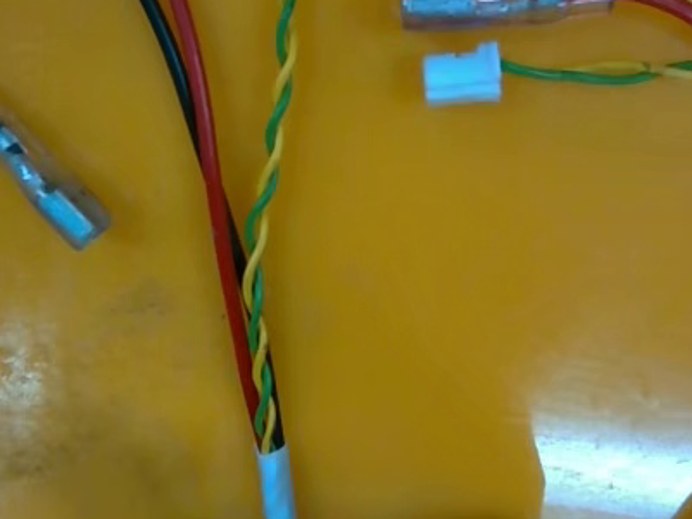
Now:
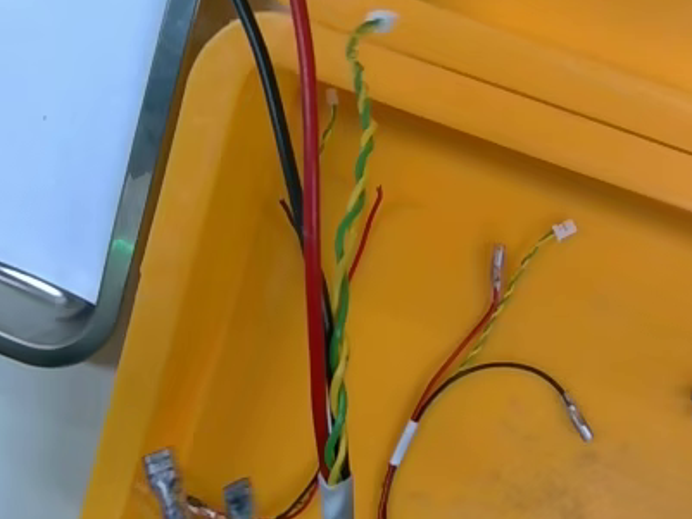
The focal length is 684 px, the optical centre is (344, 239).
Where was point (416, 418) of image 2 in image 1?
out of view
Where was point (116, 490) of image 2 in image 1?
out of view
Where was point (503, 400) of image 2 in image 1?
out of view
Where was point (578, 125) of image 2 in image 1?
out of view
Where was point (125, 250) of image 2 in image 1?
out of view
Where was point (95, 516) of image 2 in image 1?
out of view
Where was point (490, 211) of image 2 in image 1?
out of view
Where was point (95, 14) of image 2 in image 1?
out of view
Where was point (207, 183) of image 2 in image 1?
out of view
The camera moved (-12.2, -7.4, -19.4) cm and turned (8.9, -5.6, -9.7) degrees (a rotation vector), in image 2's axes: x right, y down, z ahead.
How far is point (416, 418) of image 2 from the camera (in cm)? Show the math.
Same point in image 1: out of view, so can't triangulate
Depth ≈ 28.8 cm
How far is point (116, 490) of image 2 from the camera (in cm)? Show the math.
Same point in image 1: out of view, so can't triangulate
Depth ≈ 24.9 cm
